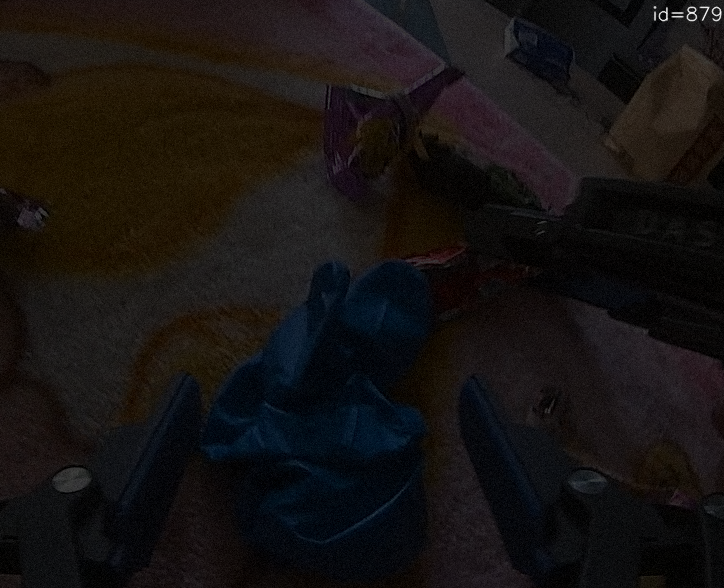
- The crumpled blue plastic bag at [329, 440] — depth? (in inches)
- 4.1 in
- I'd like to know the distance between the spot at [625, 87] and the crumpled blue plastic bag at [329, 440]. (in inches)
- 80.2 in
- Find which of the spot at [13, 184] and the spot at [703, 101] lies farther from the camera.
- the spot at [703, 101]
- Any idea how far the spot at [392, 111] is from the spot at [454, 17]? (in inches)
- 37.1 in
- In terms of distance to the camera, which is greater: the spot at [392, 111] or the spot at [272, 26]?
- the spot at [272, 26]
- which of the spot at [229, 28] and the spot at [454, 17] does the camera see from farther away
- the spot at [454, 17]
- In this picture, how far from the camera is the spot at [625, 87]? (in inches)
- 64.3 in
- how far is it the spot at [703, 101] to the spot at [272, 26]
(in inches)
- 26.6 in
